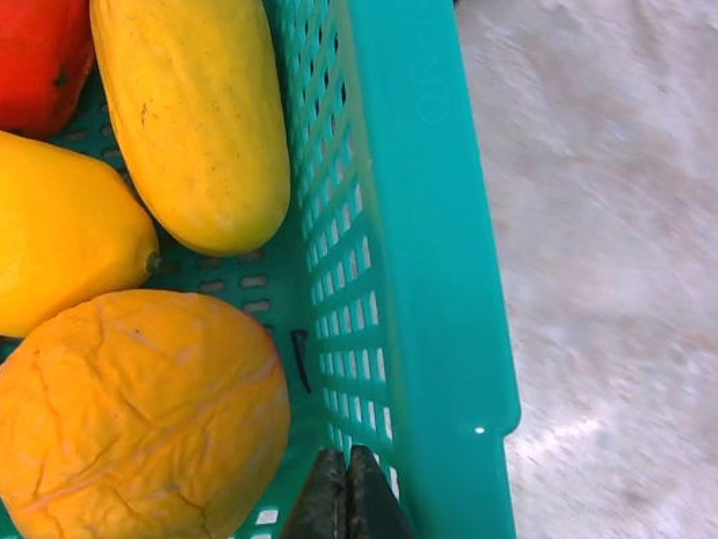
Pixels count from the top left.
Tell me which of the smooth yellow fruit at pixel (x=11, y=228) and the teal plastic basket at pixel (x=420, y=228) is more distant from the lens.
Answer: smooth yellow fruit
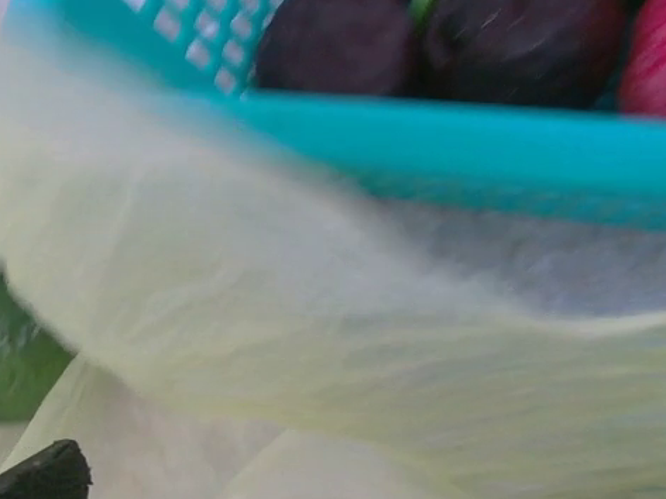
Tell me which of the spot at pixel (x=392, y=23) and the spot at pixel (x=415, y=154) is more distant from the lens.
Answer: spot at pixel (x=392, y=23)
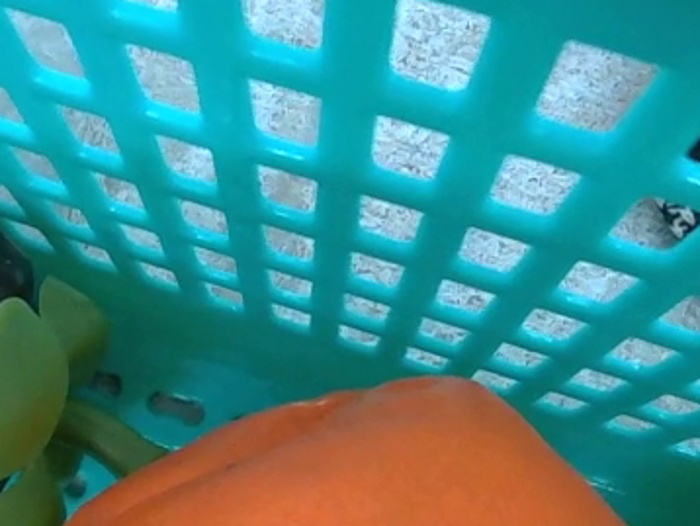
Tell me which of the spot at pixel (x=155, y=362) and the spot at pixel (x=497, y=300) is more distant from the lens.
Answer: spot at pixel (x=155, y=362)
